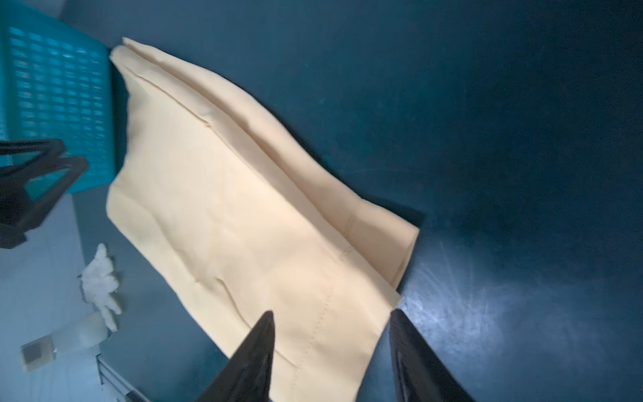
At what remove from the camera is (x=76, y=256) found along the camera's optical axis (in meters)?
0.565

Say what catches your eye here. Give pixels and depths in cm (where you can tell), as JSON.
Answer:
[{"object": "cloth", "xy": [243, 208], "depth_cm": 19.2}, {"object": "teal basket", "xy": [59, 104]}]

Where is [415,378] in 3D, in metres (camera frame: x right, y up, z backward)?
(0.026, -0.052, -0.069)

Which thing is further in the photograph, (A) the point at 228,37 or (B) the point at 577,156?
(A) the point at 228,37

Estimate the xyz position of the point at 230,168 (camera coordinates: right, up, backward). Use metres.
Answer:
(-0.084, 0.020, -0.189)

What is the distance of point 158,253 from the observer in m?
0.288

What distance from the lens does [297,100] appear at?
0.172m

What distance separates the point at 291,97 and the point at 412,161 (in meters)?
0.103

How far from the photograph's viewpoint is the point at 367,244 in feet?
0.502

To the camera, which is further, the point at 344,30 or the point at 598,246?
the point at 344,30

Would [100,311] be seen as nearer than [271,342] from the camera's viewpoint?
No

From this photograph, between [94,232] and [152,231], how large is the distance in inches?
13.83

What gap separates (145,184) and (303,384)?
29.0cm

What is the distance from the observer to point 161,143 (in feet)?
0.835

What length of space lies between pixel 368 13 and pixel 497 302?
0.563 feet

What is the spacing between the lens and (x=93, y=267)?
48.1 cm

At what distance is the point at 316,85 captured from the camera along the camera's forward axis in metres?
0.162

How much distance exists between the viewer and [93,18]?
365 mm
